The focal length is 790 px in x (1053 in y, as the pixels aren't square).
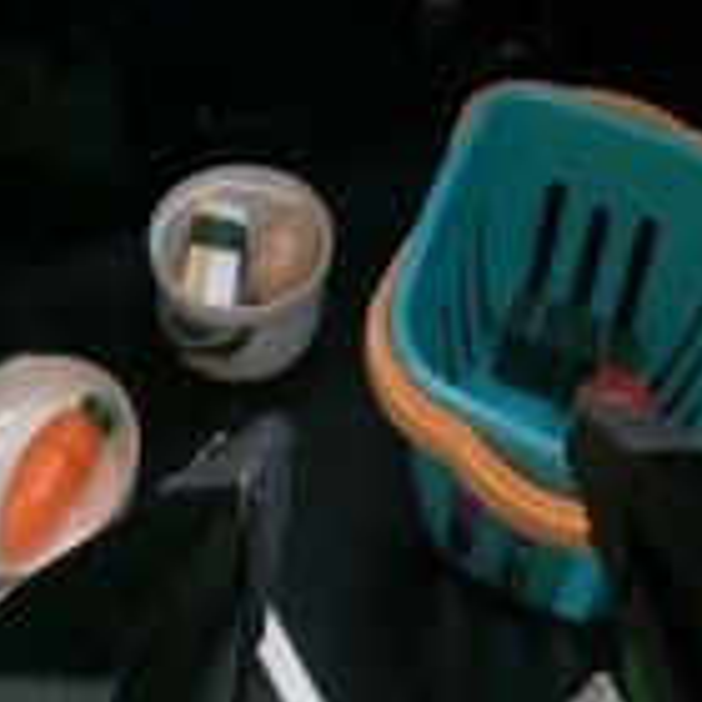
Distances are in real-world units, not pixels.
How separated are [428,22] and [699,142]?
440mm

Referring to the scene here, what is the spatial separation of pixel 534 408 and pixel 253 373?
0.184 m

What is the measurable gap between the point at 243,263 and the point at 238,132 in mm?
185

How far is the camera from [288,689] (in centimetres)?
36.6

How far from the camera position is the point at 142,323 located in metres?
0.547

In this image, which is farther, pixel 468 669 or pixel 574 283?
pixel 574 283

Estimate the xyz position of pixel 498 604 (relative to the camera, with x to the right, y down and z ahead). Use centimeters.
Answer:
(8.2, 10.4, 43.0)

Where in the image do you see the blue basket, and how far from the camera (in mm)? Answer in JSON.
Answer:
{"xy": [579, 318], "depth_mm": 515}

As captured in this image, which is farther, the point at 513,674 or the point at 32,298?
the point at 32,298

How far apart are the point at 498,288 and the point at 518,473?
22.4cm

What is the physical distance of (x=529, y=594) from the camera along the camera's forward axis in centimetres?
42.1

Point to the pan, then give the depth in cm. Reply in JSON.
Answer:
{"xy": [32, 473], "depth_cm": 43.2}

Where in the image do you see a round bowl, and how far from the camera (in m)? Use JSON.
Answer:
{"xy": [243, 253], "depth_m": 0.523}

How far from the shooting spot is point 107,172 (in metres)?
0.591

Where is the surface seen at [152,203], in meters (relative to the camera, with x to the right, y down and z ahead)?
(-0.151, -0.085, 0.614)

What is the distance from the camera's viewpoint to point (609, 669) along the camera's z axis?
412 millimetres

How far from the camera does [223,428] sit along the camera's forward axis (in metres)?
0.494

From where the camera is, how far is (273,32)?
32.13 inches

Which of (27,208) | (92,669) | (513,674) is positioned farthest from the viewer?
(27,208)

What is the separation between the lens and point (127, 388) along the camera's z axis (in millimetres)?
509
